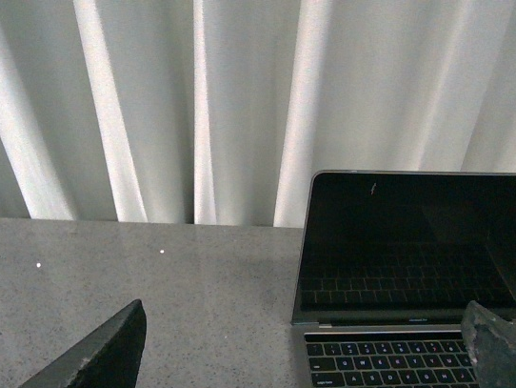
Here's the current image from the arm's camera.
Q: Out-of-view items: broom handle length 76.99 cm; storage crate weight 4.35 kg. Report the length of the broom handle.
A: 76.99 cm
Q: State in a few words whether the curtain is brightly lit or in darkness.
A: Brightly lit
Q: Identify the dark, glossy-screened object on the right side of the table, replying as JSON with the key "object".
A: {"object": "laptop"}
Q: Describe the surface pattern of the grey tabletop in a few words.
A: Finely speckled, with a few white spots
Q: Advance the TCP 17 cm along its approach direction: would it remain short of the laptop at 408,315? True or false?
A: True
